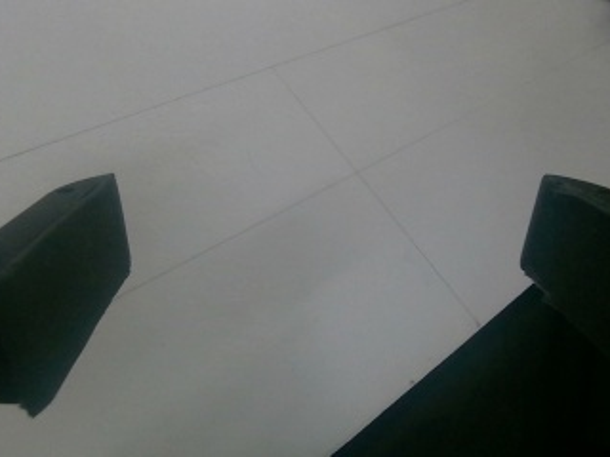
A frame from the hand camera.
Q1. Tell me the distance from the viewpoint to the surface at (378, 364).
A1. 7.7 inches

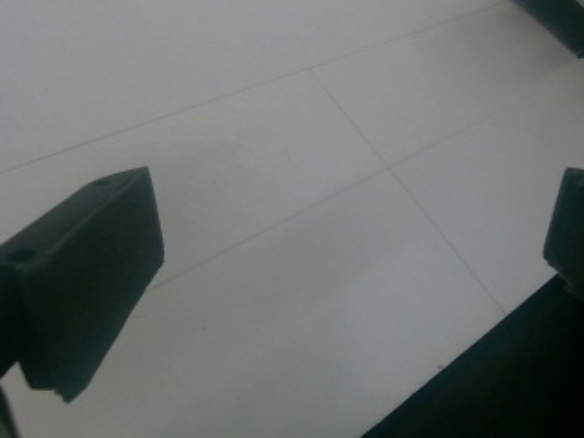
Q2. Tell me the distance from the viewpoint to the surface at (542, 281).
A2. 8.5 inches

